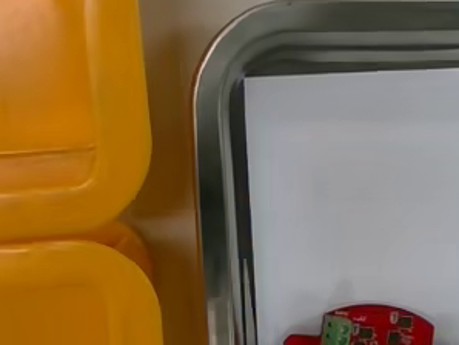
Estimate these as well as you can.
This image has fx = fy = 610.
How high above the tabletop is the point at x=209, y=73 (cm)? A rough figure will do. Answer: 3
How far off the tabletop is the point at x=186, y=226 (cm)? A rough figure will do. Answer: 0
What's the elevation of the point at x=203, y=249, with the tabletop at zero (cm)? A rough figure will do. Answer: 3
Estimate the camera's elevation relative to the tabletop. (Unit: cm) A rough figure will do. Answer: 26
